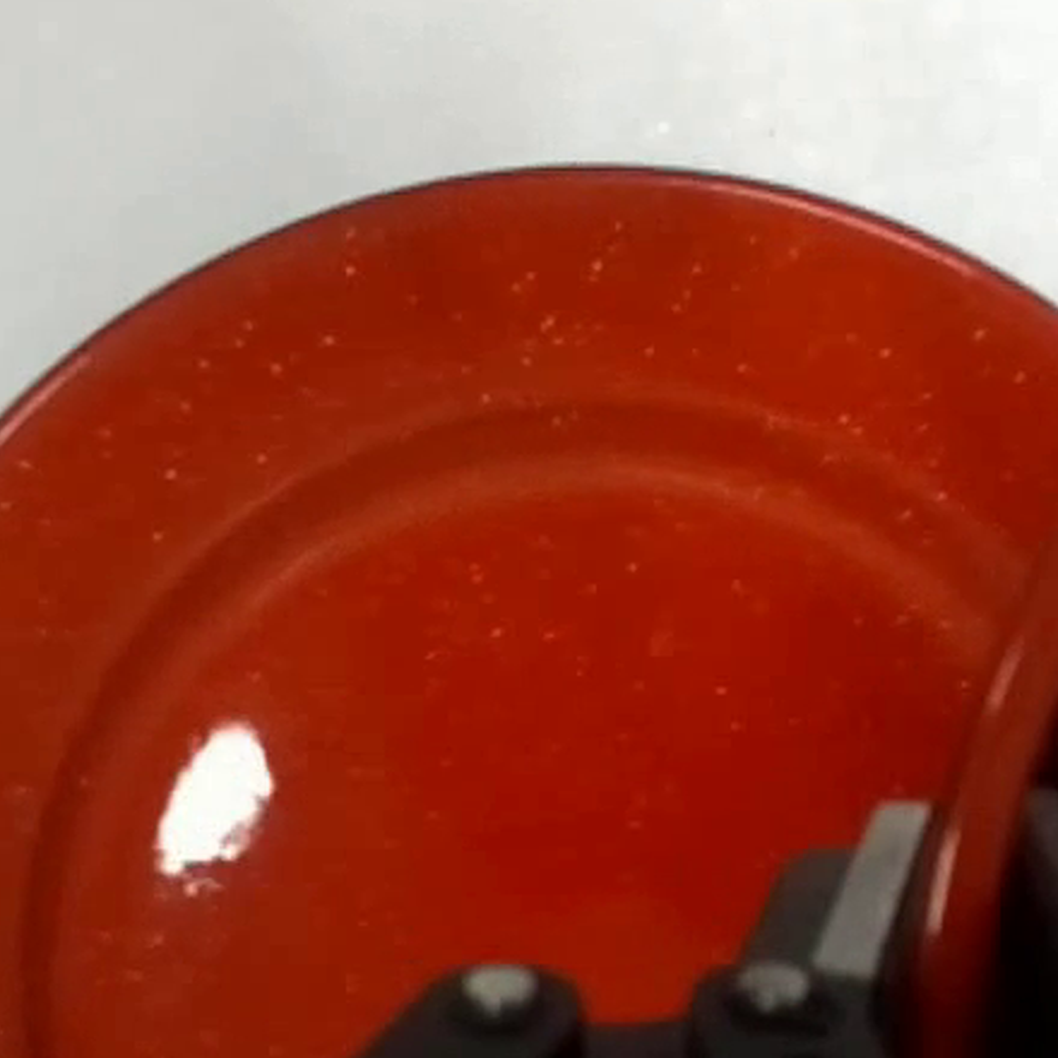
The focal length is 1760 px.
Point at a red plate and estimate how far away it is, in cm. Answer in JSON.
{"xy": [438, 609], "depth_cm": 28.9}
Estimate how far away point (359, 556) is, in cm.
28.4
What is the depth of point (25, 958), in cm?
28.0
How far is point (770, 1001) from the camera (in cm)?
12.5
